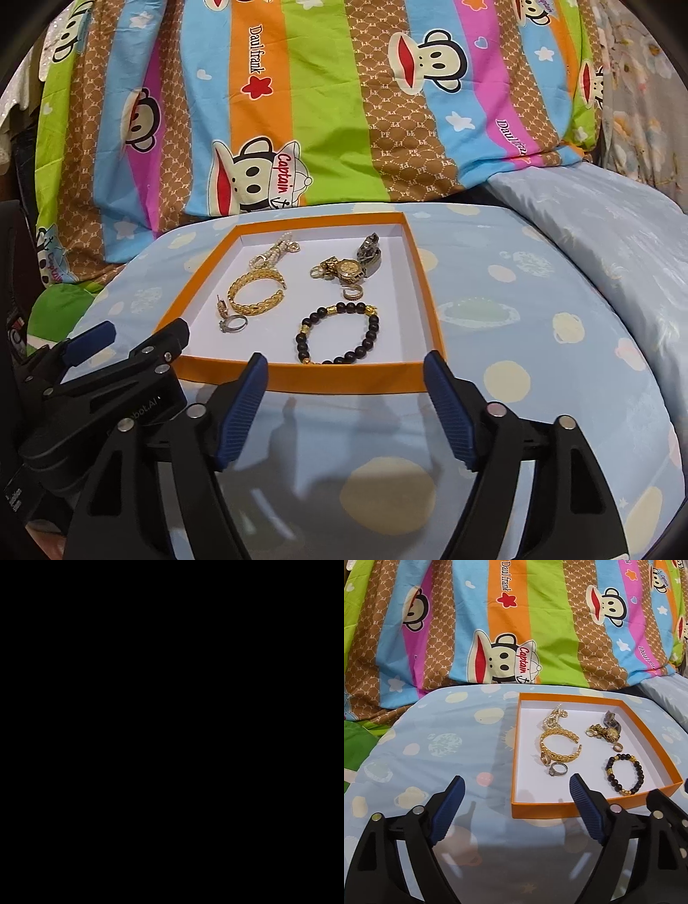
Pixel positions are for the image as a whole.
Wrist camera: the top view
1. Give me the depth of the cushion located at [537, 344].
16.3 cm
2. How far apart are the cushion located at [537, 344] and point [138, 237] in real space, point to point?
76.2 cm
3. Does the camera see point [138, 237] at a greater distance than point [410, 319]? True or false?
True
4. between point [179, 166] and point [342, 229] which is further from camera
Point [179, 166]
